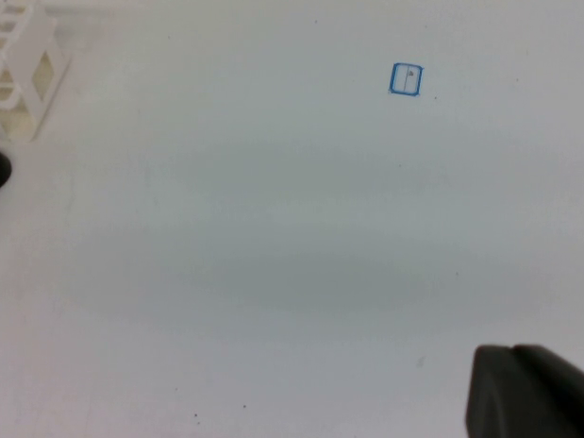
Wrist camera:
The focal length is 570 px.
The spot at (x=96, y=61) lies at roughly 52 centimeters from the camera.
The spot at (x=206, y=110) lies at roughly 49 centimeters from the camera.
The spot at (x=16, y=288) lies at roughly 38 centimeters from the camera.
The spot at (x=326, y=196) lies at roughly 44 centimeters from the camera.
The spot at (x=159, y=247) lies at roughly 41 centimeters from the camera.
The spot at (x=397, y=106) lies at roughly 51 centimeters from the camera.
